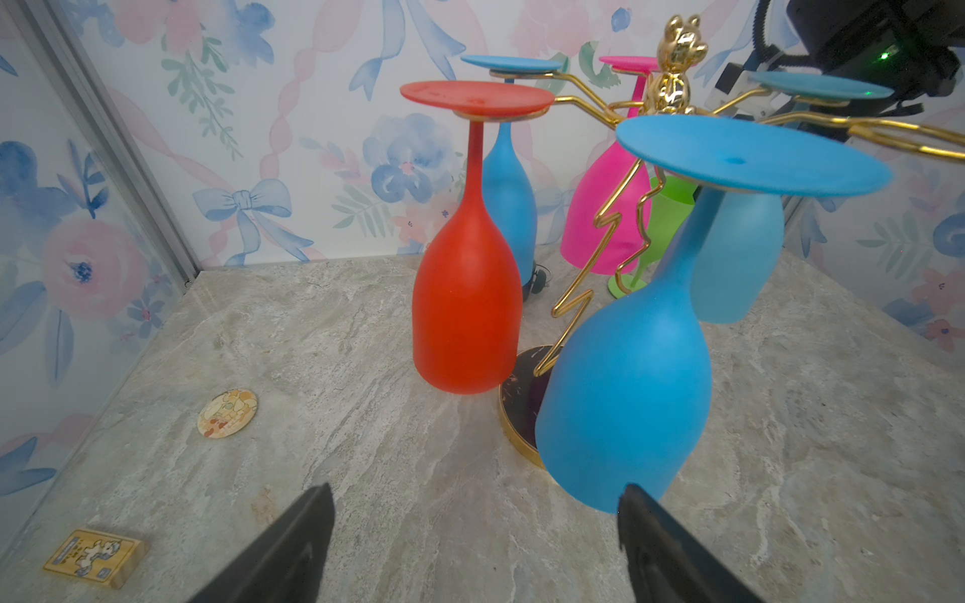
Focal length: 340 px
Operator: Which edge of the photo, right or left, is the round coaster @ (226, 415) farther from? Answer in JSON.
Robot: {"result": "right"}
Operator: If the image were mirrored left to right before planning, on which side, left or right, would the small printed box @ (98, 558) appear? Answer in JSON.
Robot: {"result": "right"}
